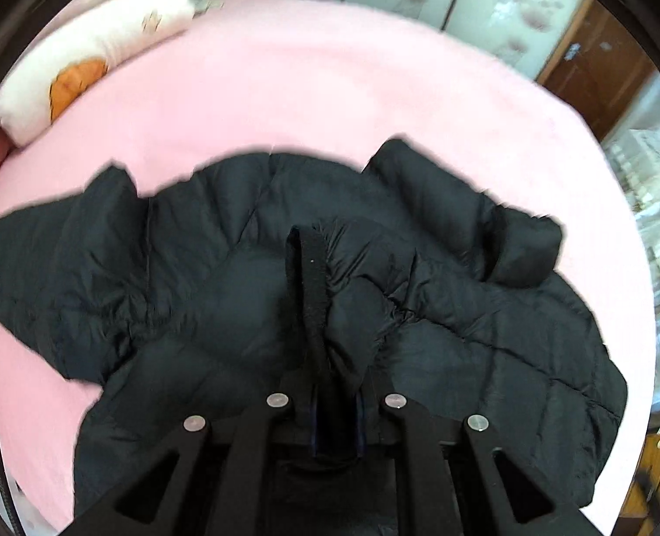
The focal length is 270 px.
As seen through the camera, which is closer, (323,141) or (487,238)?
(487,238)

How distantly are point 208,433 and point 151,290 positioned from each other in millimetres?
152

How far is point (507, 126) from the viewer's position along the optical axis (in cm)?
48.6

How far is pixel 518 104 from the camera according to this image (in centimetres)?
59.3

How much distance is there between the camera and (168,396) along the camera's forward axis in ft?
0.445

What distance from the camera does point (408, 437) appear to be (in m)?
0.058

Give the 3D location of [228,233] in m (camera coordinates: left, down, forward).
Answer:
(0.078, -0.027, 0.196)

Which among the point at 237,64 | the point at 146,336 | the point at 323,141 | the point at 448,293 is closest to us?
the point at 146,336

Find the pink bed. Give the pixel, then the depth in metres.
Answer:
(332, 94), 0.421 metres

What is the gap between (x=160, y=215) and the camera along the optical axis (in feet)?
0.643

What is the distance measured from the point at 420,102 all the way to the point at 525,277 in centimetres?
41.6

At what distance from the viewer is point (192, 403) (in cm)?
13.6

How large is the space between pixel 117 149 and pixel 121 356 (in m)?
0.389

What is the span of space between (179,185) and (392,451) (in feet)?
0.788

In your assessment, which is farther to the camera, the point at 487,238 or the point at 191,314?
the point at 487,238

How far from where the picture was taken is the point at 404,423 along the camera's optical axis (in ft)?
0.211

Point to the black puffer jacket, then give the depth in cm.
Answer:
(463, 334), 19.4 cm

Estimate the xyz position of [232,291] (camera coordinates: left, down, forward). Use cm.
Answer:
(6.7, 1.6, 17.7)

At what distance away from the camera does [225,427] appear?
6.6cm
